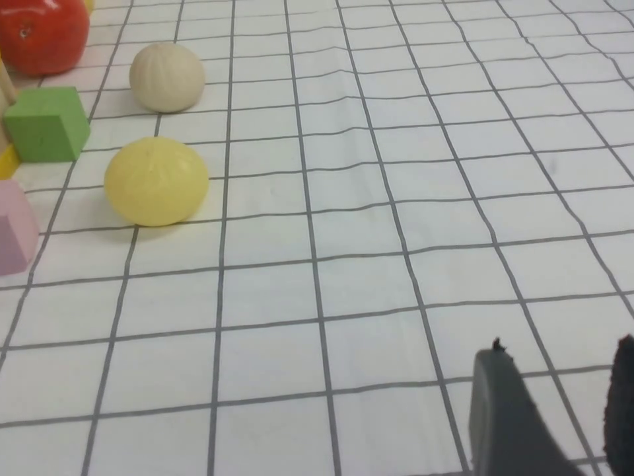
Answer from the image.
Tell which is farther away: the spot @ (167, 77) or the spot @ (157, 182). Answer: the spot @ (167, 77)
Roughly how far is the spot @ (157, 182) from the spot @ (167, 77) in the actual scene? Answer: around 12.7 cm
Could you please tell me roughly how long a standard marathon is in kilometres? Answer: About 42.2 kilometres
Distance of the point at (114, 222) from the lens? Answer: around 34.4 cm
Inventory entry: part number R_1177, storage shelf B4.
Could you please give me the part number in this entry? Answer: R_1177
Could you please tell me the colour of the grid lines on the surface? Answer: The grid lines are dark grey.
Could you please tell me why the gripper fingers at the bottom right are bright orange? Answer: The gripper fingers are actually dark, not bright orange.
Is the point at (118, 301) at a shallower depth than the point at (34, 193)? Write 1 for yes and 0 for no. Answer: 1
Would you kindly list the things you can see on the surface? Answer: Red, beige and yellow rounded objects; green and pink blocks; partly visible yellow objects; dark gripper fingers.
